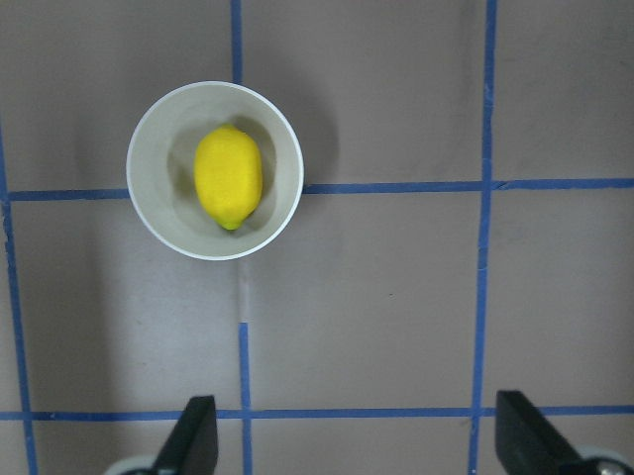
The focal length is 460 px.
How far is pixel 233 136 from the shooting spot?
1.338 ft

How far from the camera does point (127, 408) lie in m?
0.497

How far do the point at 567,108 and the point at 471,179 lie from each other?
113mm

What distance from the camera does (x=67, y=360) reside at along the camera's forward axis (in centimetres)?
49.1

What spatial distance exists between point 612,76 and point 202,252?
1.382ft

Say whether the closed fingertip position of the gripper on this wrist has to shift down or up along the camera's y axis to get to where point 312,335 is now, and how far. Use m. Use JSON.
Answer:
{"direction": "down", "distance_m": 0.045}

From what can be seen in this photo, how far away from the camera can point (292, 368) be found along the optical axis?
0.487 meters

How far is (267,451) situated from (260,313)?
0.155m

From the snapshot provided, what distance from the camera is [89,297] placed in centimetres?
48.1

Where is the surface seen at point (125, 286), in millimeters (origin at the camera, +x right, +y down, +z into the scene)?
(-201, 51, 478)

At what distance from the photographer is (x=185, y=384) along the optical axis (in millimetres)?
491

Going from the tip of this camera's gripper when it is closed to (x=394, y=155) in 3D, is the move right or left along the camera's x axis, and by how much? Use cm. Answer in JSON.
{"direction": "right", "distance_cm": 6.3}

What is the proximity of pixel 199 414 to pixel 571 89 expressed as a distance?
45.9cm

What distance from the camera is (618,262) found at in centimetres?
46.4

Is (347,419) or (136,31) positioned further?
(347,419)

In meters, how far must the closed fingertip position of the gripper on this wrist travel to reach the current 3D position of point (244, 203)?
0.279

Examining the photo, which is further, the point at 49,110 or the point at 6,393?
the point at 6,393

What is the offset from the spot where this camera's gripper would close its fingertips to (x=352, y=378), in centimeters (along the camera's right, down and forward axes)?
(2.3, 9.1, 32.7)

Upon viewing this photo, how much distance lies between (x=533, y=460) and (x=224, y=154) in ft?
1.119

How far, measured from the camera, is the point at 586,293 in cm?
46.9

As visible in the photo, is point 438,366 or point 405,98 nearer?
point 405,98

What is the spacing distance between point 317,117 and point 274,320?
0.211 metres

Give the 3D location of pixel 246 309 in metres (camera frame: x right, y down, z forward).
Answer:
(-0.076, 0.075, 0.479)

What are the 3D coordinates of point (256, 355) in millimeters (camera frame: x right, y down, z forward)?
(-66, 125, 486)

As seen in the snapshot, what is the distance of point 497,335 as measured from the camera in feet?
1.566
